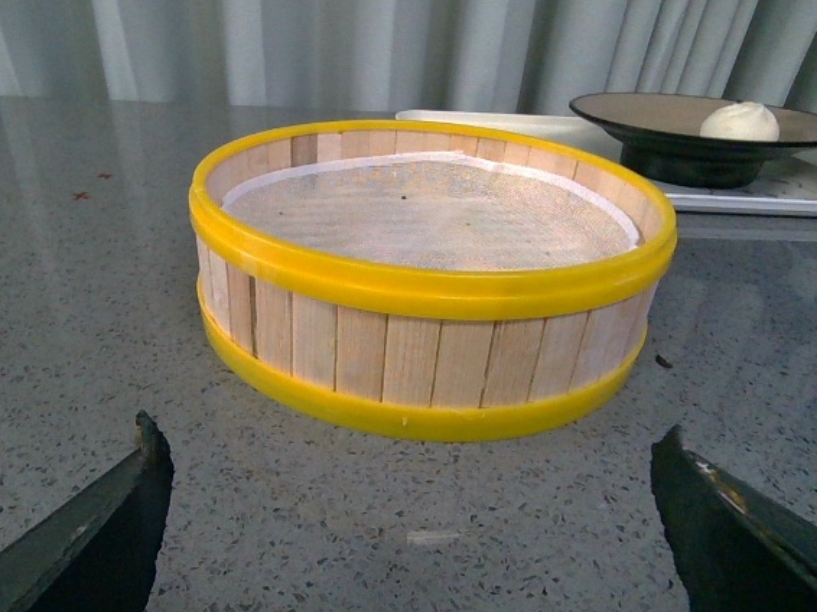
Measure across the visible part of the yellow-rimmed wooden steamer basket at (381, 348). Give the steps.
Physical span: about 17.7 cm
Edge pixels: (200, 263), (652, 298)
Span in pixels = sqrt((652 - 200)^2 + (298 - 263)^2) = 453 px
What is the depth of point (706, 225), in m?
0.42
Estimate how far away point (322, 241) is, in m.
0.29
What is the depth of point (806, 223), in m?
0.44
